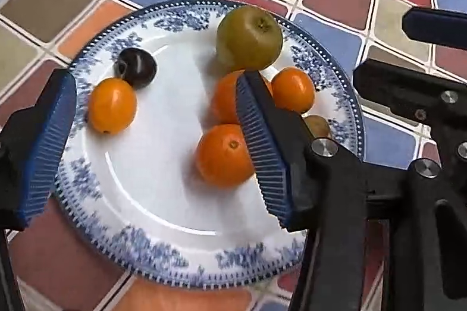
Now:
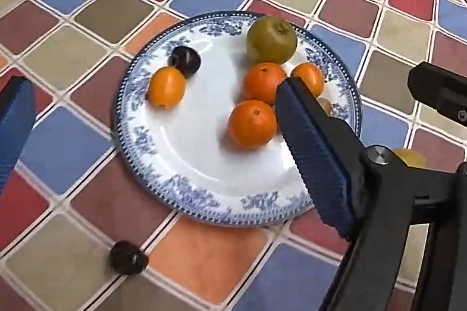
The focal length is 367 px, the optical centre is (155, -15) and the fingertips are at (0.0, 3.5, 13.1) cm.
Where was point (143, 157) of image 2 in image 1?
[84, 203]
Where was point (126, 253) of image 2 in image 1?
out of view
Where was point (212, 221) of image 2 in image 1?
[179, 286]
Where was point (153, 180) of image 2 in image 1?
[99, 234]
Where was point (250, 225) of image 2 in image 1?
[229, 288]
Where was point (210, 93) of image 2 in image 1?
[170, 112]
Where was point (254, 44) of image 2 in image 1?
[228, 45]
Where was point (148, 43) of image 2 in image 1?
[88, 42]
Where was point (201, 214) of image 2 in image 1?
[165, 278]
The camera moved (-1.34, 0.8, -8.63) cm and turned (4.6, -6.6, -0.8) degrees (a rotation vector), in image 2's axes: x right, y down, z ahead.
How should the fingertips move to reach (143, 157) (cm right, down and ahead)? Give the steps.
Match in image 1: (84, 203)
Lens distortion: too large to triangulate
Depth: about 26.6 cm
Right of the camera: about -1.0 cm
Down from the camera: about 13.6 cm
From the fingertips = (right, down, depth) - fingertips = (-1.0, 13.6, 26.6) - (0.0, 3.5, 13.1) = (-1.0, 10.1, 13.5) cm
Is that point where the fingertips would close? no
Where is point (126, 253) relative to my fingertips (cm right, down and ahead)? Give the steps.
Match in image 1: out of view, so can't triangulate
Depth: about 19.8 cm
Right of the camera: about -1.9 cm
Down from the camera: about 18.0 cm
From the fingertips = (right, down, depth) - fingertips = (-1.9, 18.0, 19.8) - (0.0, 3.5, 13.1) = (-1.9, 14.5, 6.7) cm
Is that point where the fingertips would close? no
